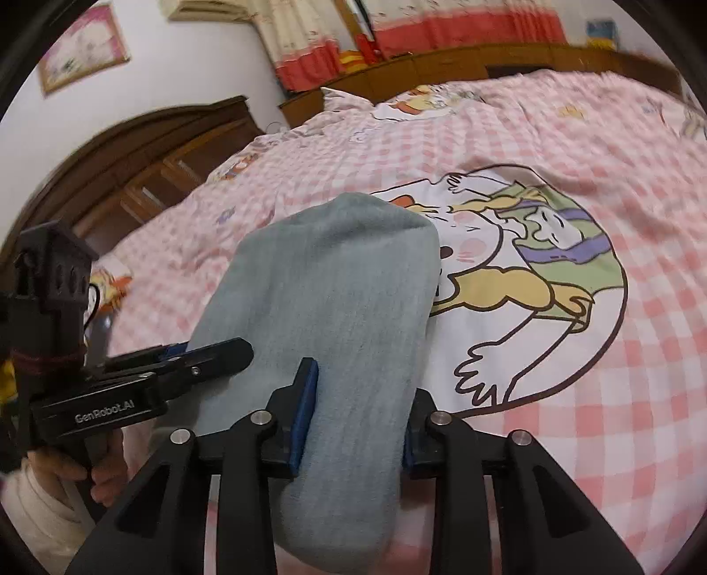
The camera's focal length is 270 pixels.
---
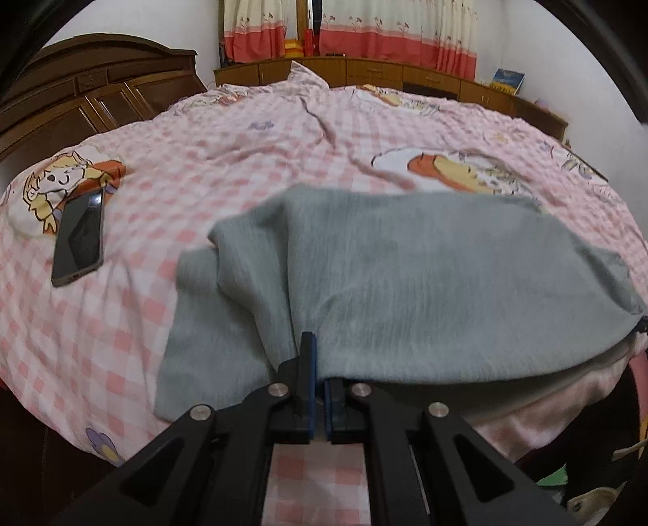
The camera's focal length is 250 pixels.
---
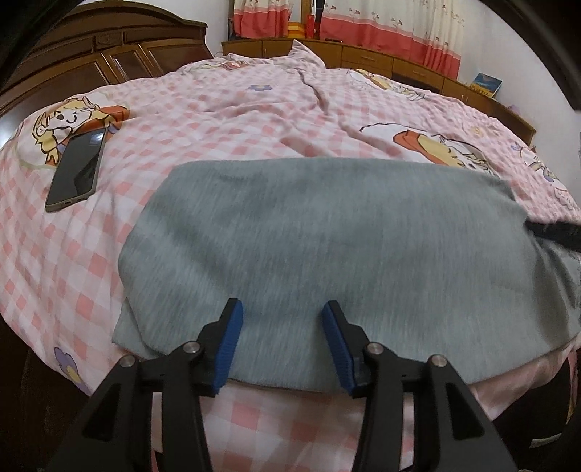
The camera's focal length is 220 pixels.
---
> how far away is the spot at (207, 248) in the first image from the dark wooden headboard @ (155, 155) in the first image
1003mm.
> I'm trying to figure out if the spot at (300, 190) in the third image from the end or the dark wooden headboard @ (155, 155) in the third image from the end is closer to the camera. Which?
The spot at (300, 190) in the third image from the end.
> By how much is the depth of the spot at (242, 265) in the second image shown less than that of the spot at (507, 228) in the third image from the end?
34mm.
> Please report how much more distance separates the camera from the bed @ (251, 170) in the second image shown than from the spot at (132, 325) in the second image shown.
171mm.
